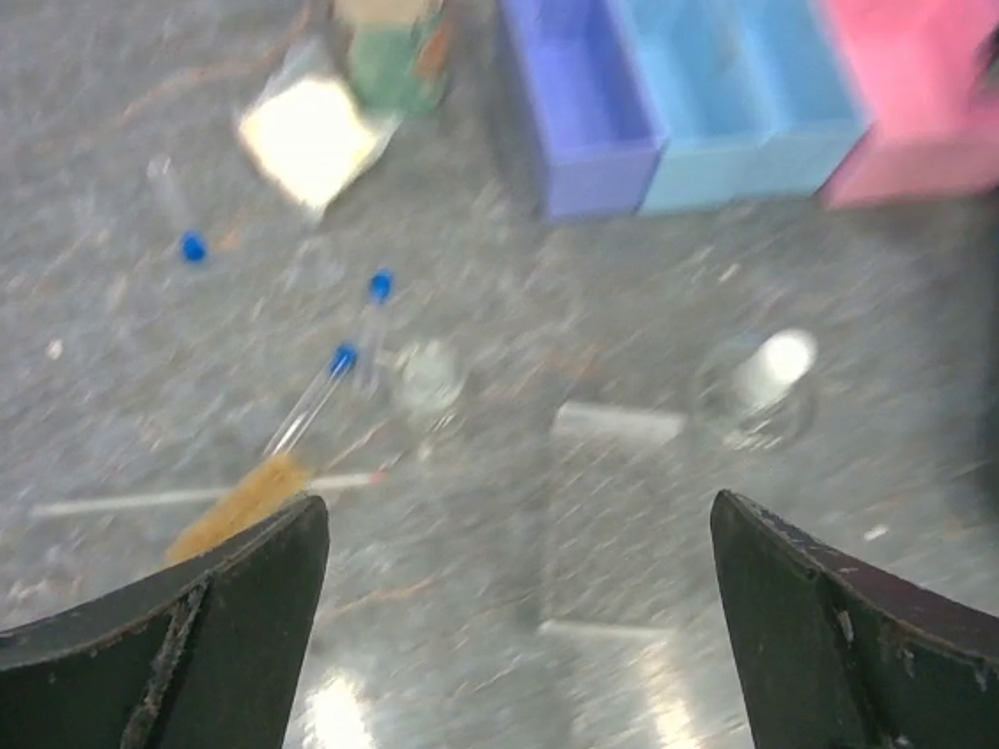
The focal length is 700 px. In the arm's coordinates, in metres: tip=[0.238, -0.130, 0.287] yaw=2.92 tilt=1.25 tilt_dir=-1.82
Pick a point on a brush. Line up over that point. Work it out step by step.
Brush: at (278, 477)
Going straight down, the gripper lands at: (477, 631)
Gap right in the picture ≈ -0.117 m
Gap up in the picture ≈ 0.083 m
Picture right, in the arm's axes = (cos(yaw), sin(yaw)) = (cos(2.92), sin(2.92)) = (-0.976, 0.220)
Picture up, in the arm's axes = (-sin(yaw), cos(yaw)) = (-0.220, -0.976)
Move = gap right × picture right + gap up × picture up = -0.117 × (-0.976, 0.220) + 0.083 × (-0.220, -0.976) = (0.096, -0.107) m
Goal = tip + move = (0.238, -0.130) + (0.096, -0.107) = (0.334, -0.237) m
Distance to move = √(0.096² + (-0.107)²) = 0.144 m
Lined up before moving (within 0.02 m)? 0.144 ≥ 0.02, so no
